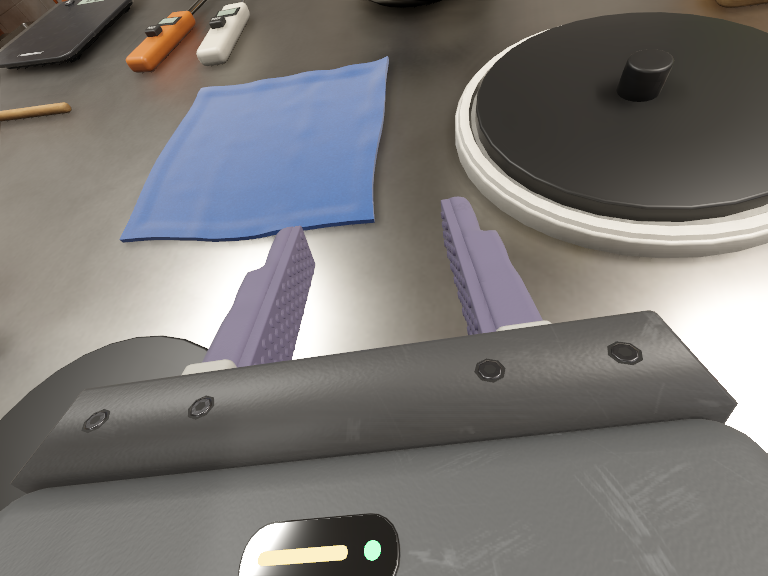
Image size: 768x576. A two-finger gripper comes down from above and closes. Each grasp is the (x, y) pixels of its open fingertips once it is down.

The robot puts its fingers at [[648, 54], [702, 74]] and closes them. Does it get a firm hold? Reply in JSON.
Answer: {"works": false, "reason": "misses"}

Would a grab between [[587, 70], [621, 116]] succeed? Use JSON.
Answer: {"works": false, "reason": "slips"}

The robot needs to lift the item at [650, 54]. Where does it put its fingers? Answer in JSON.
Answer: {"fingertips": [[603, 80], [680, 88]]}

